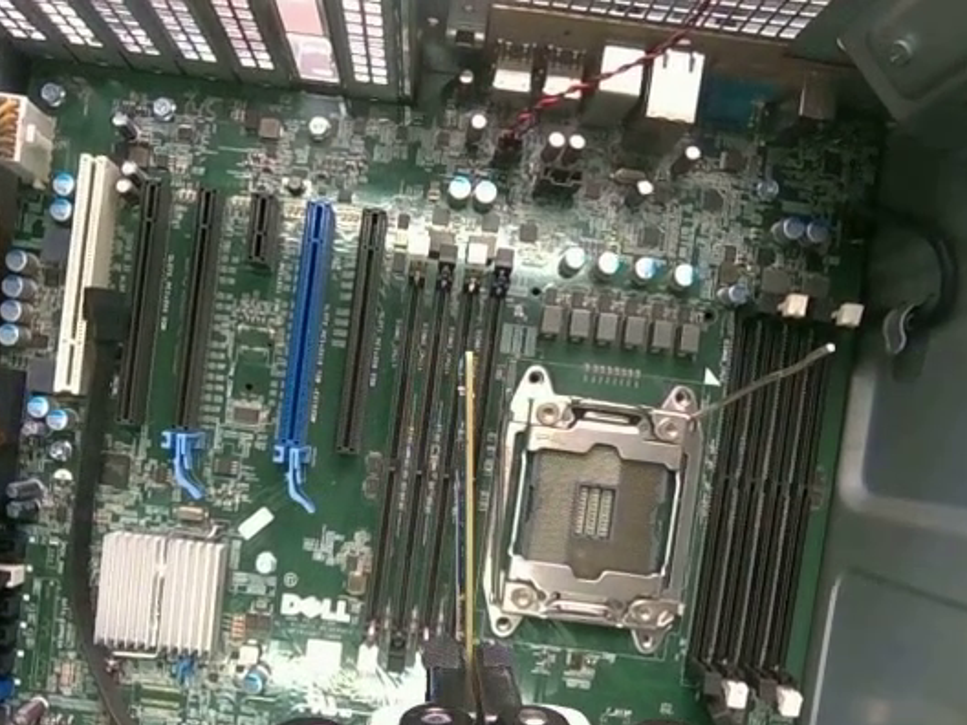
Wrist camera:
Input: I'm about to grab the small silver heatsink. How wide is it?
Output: roughly 4.6 cm
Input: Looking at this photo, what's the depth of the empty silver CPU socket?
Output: roughly 27.2 cm
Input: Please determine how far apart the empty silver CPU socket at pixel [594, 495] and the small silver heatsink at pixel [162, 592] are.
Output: roughly 16.6 cm
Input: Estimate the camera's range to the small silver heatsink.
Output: roughly 26.8 cm
